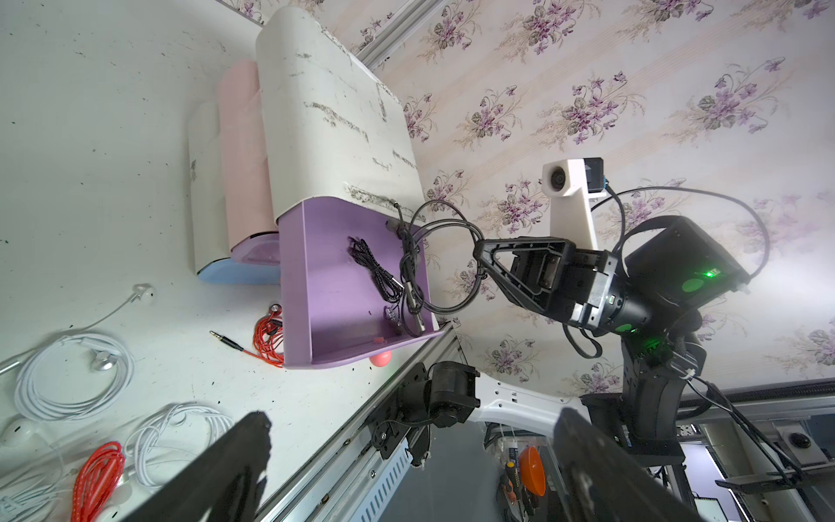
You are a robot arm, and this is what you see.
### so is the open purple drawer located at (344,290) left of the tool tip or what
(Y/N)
Y.

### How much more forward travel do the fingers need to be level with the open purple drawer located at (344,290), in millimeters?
210 mm.

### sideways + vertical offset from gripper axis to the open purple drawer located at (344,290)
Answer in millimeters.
Left 74 mm; down 88 mm.

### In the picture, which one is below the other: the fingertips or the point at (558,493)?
The point at (558,493).

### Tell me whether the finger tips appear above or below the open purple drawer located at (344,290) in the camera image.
Below.

